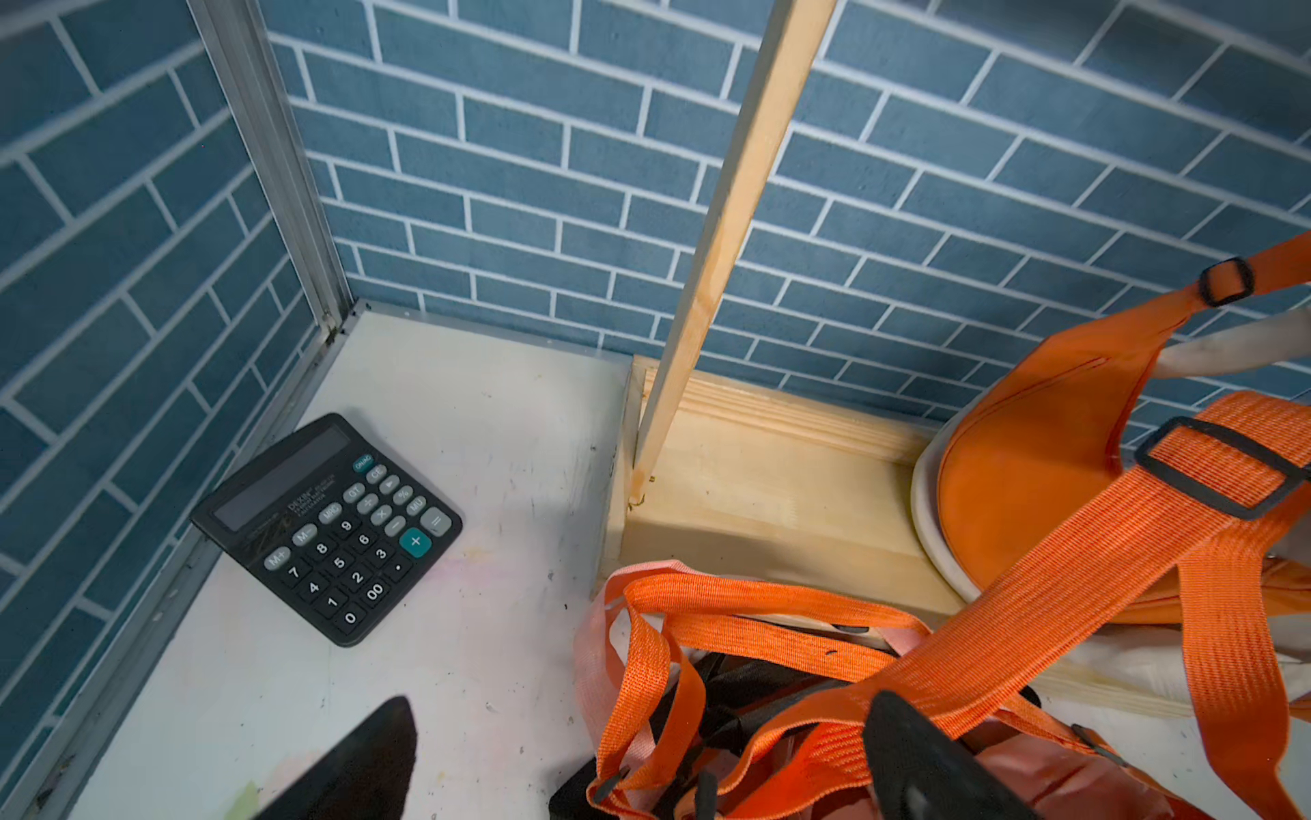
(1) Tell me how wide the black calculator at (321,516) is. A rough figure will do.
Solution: I'd put it at 0.15 m.
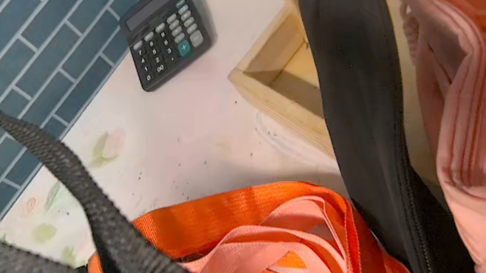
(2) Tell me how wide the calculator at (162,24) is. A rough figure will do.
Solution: I'd put it at 0.12 m.
